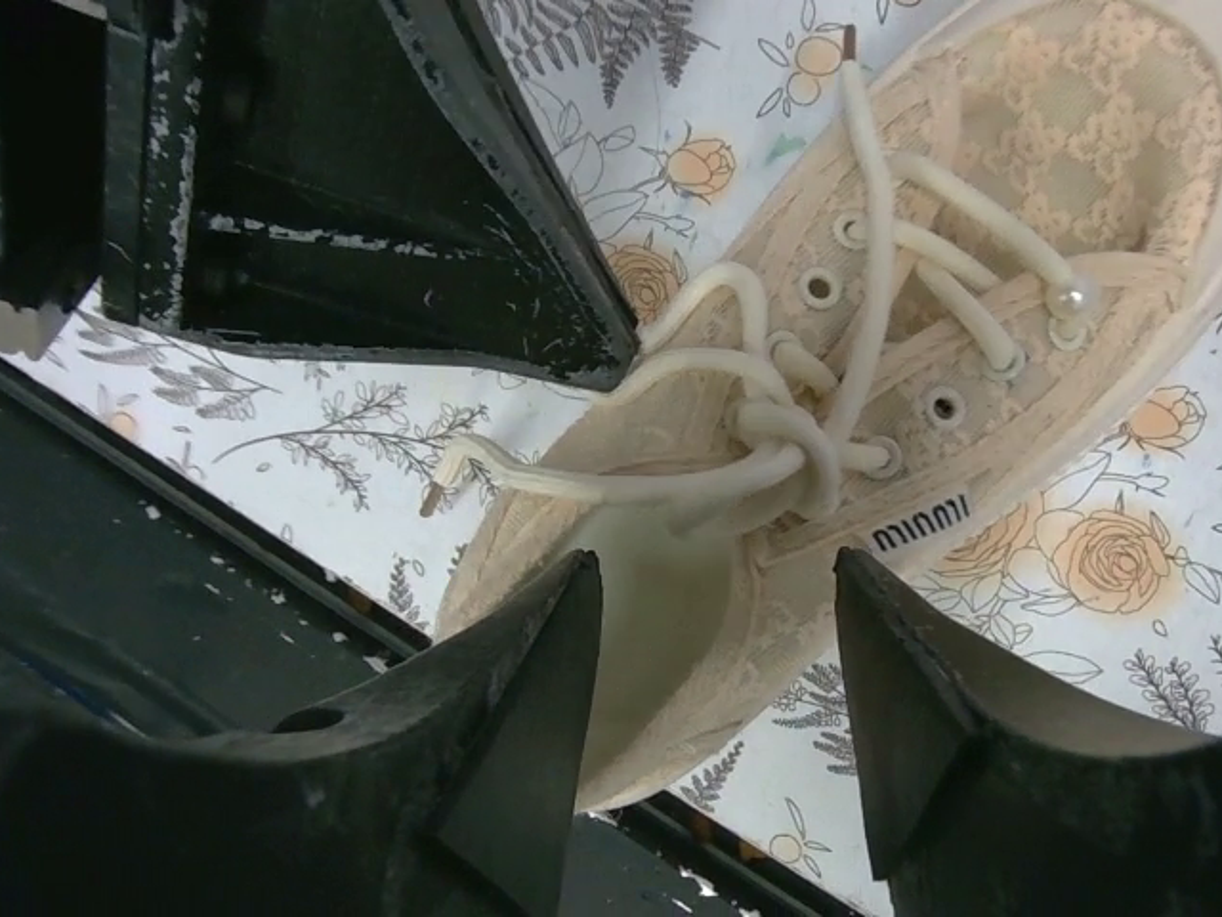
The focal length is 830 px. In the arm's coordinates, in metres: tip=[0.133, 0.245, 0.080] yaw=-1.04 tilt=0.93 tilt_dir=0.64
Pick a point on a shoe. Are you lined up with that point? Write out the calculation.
Shoe: pixel (865, 390)
Spot straight below the gripper: (724, 565)
Offset right in the picture ≈ 0.028 m
Offset up in the picture ≈ 0.034 m
Picture right, in the arm's axes = (cos(yaw), sin(yaw)) = (cos(-1.04), sin(-1.04)) = (0.506, -0.862)
Picture up, in the arm's axes = (-sin(yaw), cos(yaw)) = (0.862, 0.506)
Move = offset right · picture right + offset up · picture up = 0.028 · (0.506, -0.862) + 0.034 · (0.862, 0.506) = (0.043, -0.007) m
New position = tip + move = (0.133, 0.245) + (0.043, -0.007) = (0.176, 0.238) m
Length of the move = √(0.043² + (-0.007)²) = 0.044 m
Lined up (within 0.02 m)? 0.044 ≥ 0.02, so no
